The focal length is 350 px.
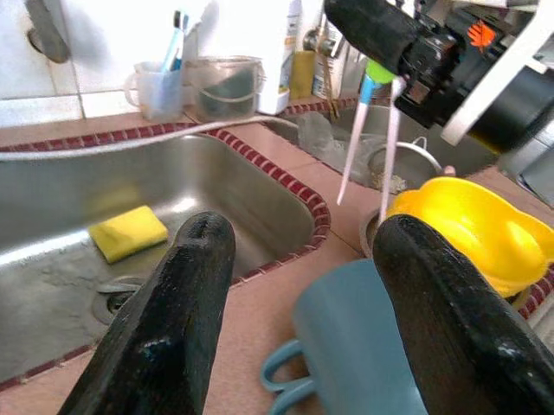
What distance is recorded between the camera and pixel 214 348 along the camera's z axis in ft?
0.266

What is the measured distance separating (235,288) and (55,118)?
41.3cm

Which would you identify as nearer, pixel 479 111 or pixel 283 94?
pixel 479 111

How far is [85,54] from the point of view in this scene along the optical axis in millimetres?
489

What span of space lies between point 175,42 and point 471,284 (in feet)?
1.706

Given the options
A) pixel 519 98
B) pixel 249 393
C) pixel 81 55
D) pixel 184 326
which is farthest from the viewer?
pixel 81 55

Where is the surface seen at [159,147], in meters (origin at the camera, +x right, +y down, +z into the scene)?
(-0.180, -0.087, 0.521)

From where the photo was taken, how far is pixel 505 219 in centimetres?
30.3

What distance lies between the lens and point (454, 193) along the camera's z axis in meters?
0.311

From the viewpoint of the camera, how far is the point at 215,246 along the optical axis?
0.278 feet

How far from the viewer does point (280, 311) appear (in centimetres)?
26.8

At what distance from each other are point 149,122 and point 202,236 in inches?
20.06

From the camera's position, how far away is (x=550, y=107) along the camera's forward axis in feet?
0.504

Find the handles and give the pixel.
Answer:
(355, 137)

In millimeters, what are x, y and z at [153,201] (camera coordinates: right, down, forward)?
(-205, -7, 564)

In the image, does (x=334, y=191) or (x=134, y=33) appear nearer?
(x=334, y=191)

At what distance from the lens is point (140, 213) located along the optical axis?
0.542 m

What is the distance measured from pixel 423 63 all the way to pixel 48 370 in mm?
278
